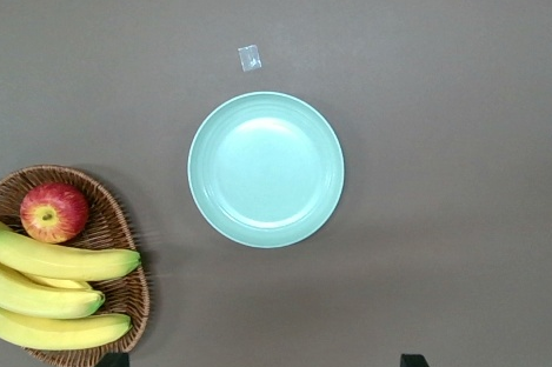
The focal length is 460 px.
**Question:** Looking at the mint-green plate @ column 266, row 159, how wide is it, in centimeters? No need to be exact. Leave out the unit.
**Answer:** 20

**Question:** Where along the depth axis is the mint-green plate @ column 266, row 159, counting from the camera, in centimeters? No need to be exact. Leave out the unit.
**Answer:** 59

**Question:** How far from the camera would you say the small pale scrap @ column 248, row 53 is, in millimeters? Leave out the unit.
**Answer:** 579

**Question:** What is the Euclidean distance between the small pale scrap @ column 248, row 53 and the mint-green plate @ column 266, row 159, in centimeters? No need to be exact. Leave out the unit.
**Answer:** 14

